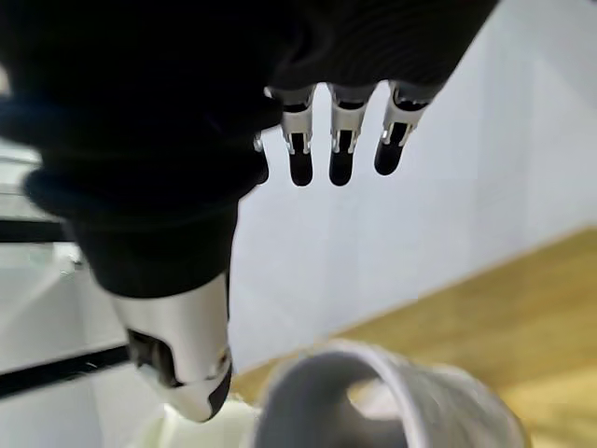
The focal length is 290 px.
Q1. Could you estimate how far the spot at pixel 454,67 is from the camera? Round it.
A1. Around 7 centimeters

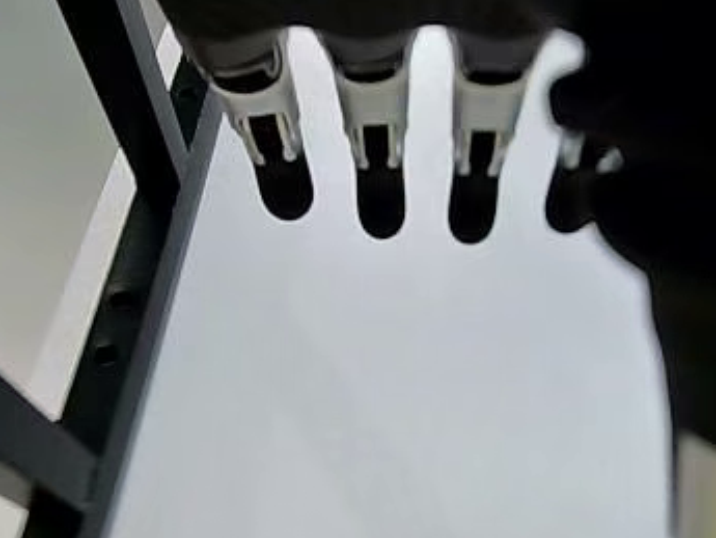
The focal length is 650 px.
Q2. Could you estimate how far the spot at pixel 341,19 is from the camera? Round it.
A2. Around 7 centimeters

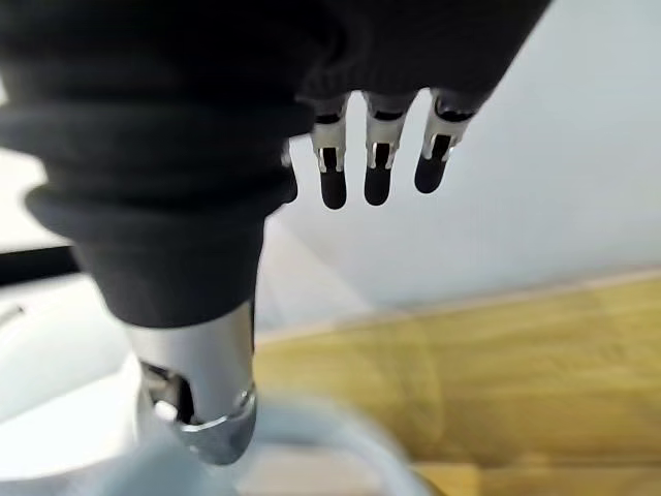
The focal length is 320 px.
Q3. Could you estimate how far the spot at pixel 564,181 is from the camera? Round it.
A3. Around 15 centimeters

